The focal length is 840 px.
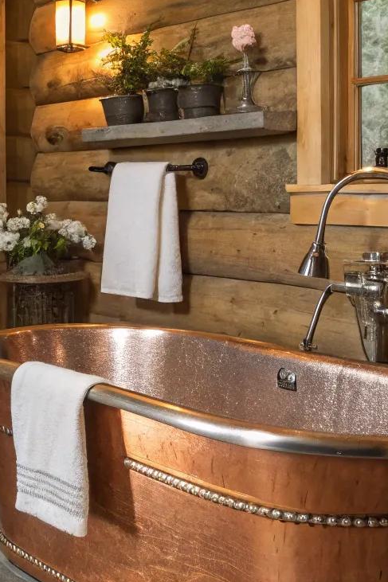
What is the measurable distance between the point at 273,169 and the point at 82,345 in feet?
2.90

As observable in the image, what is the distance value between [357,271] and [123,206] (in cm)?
114

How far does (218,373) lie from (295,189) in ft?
2.13

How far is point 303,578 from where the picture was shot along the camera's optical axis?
1.68 m

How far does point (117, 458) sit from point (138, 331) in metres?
0.89

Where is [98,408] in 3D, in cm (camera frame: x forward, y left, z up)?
(193, 22, -27)

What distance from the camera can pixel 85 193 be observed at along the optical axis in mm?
3712

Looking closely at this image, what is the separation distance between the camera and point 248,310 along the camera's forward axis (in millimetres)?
3002

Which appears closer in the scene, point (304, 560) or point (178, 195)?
point (304, 560)

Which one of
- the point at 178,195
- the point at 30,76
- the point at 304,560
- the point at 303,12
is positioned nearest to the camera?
the point at 304,560

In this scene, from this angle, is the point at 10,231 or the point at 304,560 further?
the point at 10,231

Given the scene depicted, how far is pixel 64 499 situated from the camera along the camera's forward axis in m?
1.96

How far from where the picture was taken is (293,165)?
9.27 feet

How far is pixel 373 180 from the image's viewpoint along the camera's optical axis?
2.58 m

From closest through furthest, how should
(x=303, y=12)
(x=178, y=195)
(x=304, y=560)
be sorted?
(x=304, y=560) → (x=303, y=12) → (x=178, y=195)

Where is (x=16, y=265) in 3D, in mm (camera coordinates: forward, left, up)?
(3504, 754, 108)

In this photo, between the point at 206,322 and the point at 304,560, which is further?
the point at 206,322

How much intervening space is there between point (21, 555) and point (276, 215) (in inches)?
54.0

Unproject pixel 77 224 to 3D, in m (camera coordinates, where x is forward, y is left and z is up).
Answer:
(3.49, 0.49, 0.28)

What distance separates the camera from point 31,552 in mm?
2350

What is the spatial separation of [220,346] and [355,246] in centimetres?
52

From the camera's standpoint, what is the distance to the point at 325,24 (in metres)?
2.67

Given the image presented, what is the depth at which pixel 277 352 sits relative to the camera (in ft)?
8.07
